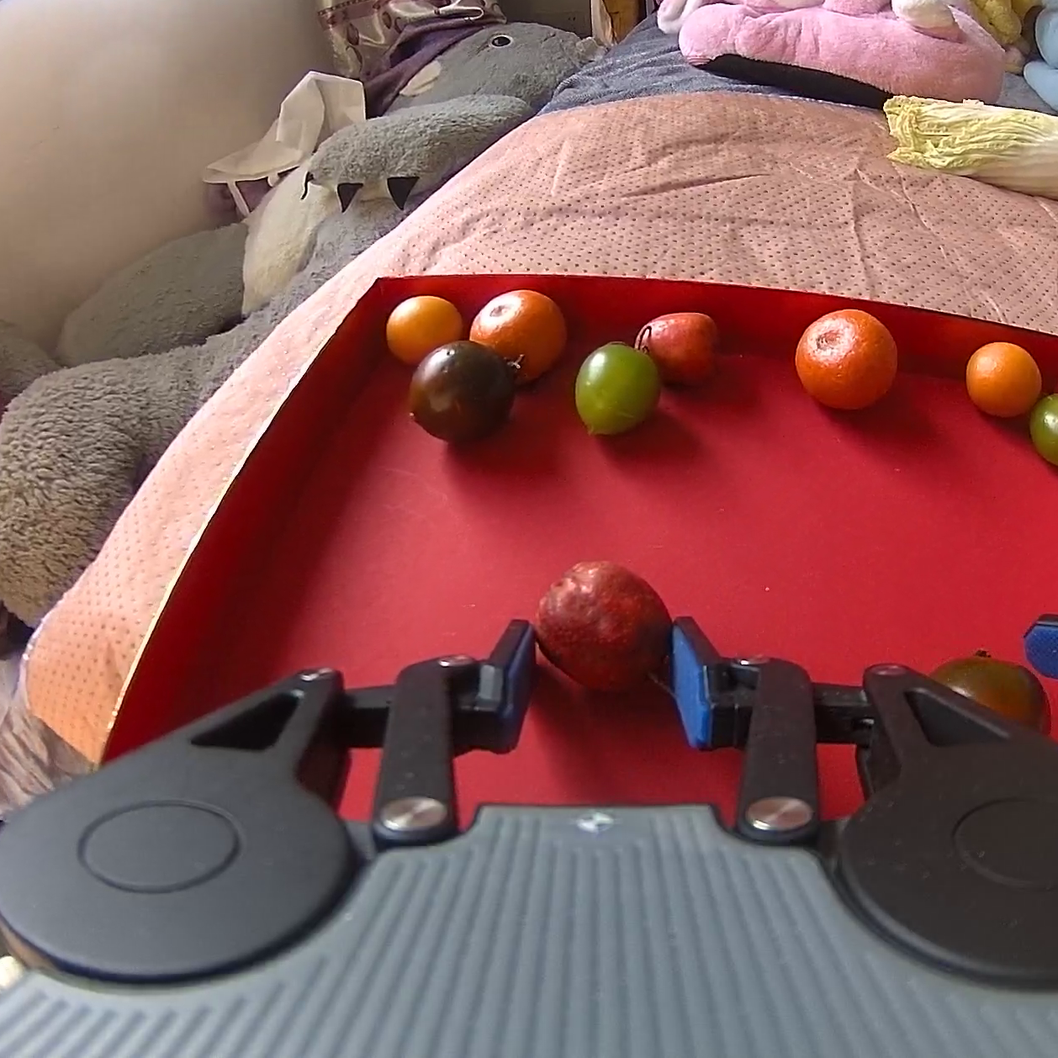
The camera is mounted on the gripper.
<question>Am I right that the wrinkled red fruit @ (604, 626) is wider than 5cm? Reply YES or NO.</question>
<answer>NO.</answer>
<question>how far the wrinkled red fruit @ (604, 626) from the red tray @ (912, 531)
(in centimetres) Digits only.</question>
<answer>12.4</answer>
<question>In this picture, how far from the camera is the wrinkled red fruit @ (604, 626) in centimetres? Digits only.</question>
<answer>14.6</answer>
